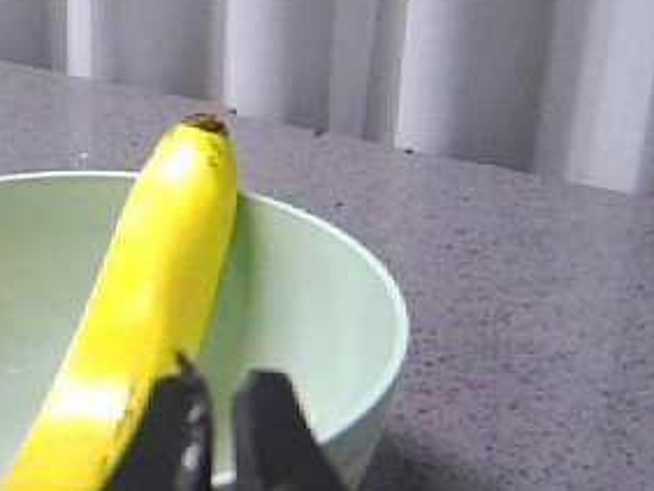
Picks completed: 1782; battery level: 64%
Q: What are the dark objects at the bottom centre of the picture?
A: They are the dark fingers of the gripper.
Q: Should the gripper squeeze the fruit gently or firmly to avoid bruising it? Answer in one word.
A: Gently
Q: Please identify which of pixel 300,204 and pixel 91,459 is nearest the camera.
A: It looks like pixel 91,459 is nearer.
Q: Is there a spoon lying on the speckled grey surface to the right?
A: No, there is no spoon on the speckled grey surface.
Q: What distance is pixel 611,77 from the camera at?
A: Around 0.685m.
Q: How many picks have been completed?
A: 1782 picks have been completed.
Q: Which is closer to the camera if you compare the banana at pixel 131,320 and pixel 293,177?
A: The closer one is the banana at pixel 131,320.
